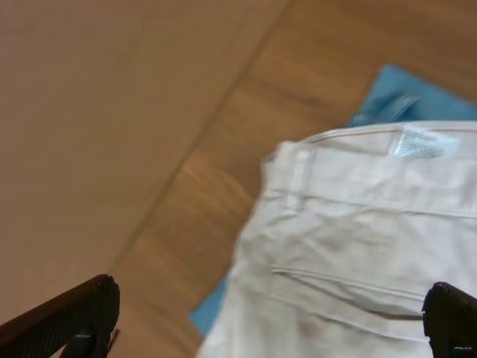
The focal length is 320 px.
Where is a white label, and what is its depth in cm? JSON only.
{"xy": [419, 144], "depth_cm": 22.6}
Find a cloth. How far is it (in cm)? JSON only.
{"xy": [404, 99], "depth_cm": 31.8}
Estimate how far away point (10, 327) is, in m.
0.062
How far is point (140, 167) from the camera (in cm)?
38.1
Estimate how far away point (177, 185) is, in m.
0.384
